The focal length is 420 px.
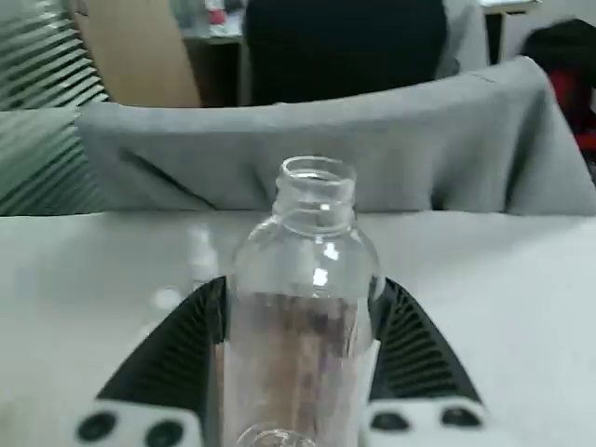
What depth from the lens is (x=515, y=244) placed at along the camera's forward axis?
0.472 m

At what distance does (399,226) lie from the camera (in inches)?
20.43

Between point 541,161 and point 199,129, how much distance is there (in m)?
0.388

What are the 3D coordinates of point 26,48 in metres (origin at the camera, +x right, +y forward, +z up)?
(-0.625, 0.935, 0.392)

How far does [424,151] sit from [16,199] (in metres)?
0.822

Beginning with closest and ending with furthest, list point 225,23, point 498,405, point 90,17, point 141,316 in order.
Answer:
point 498,405 → point 141,316 → point 90,17 → point 225,23

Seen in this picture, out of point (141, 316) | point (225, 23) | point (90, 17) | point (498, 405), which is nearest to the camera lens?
point (498, 405)

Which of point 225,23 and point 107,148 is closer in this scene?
point 107,148

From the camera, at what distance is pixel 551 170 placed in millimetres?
492

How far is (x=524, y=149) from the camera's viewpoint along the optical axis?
1.608 ft

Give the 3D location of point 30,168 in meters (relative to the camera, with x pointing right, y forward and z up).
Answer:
(-0.587, 0.897, 0.119)

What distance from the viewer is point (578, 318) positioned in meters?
0.386

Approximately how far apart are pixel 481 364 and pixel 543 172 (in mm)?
257

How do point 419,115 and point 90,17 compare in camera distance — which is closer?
point 419,115

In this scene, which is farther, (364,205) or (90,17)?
(90,17)

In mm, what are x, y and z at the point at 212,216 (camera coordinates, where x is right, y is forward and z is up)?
(-130, 583, 10)

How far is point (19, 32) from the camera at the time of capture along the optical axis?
35.92 inches

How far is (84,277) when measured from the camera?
0.522 metres

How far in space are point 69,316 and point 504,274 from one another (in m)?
0.477

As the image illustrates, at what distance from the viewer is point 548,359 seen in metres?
0.358

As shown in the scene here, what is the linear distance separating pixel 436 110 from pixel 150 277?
37.4cm

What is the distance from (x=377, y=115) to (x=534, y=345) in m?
0.259

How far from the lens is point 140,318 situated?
18.03 inches
